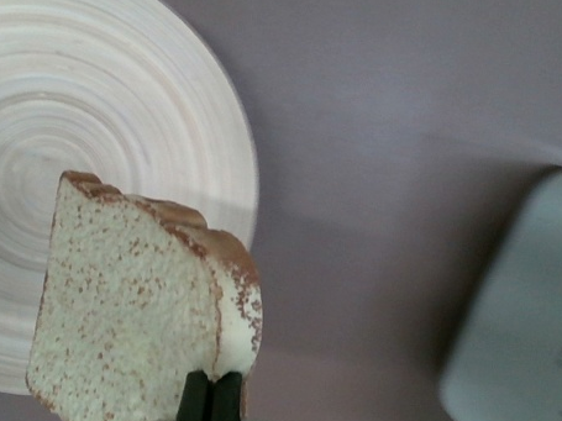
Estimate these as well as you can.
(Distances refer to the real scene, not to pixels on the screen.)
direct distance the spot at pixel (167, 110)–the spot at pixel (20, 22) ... 10.8 centimetres
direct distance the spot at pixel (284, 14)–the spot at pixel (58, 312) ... 26.4 centimetres
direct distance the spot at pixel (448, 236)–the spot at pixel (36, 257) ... 33.6 centimetres
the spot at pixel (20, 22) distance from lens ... 30.0 centimetres
